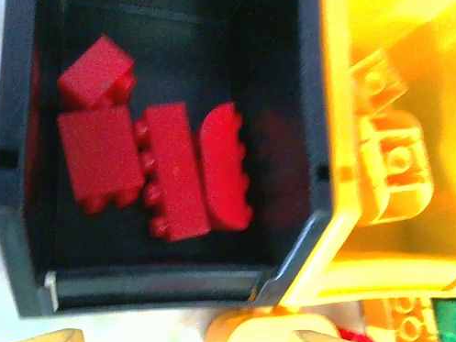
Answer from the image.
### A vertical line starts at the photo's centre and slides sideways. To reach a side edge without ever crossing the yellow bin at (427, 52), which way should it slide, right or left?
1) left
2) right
1

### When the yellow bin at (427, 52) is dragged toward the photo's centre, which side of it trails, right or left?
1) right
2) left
1

